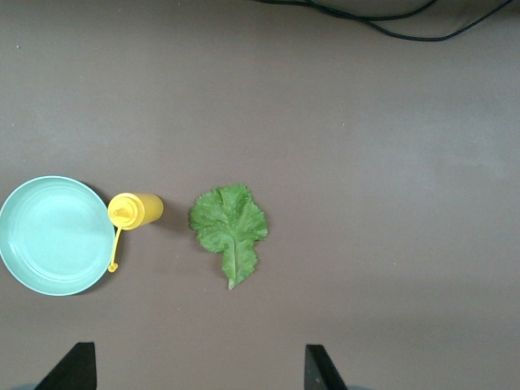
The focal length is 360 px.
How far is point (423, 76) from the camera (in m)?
0.558
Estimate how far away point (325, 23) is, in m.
0.556
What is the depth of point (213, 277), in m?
0.603
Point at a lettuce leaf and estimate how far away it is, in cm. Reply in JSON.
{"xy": [230, 226], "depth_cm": 58.2}
